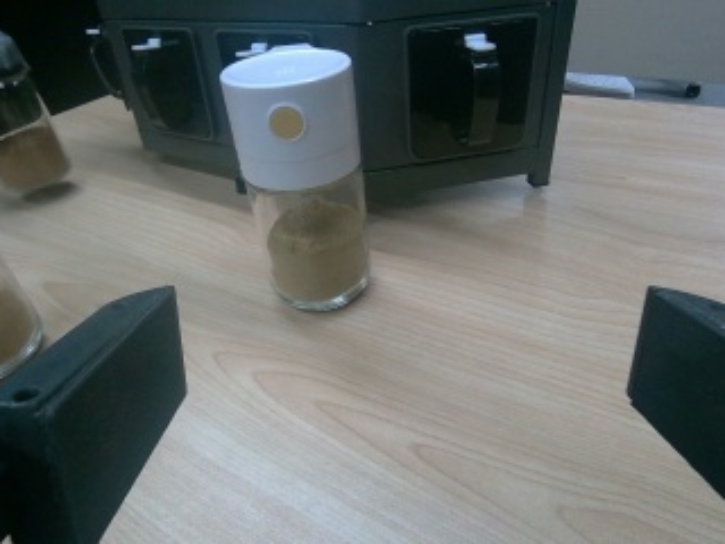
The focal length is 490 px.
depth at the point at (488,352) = 0.254 m
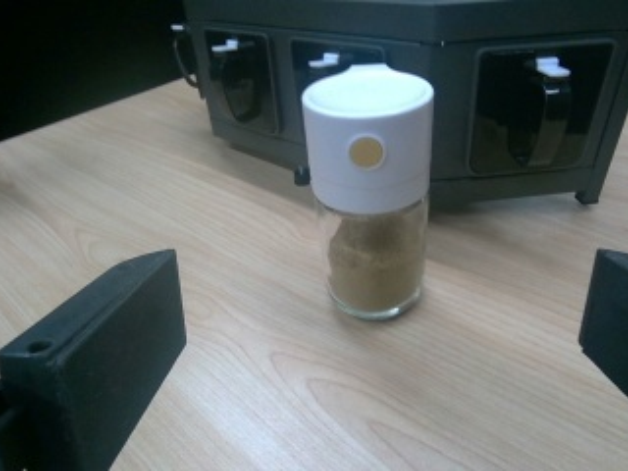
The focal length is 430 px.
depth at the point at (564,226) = 0.307 m
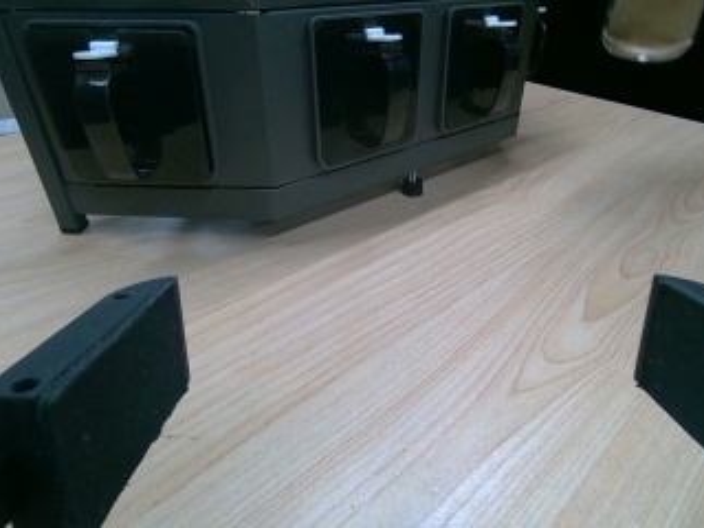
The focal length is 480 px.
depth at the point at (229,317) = 0.242 m
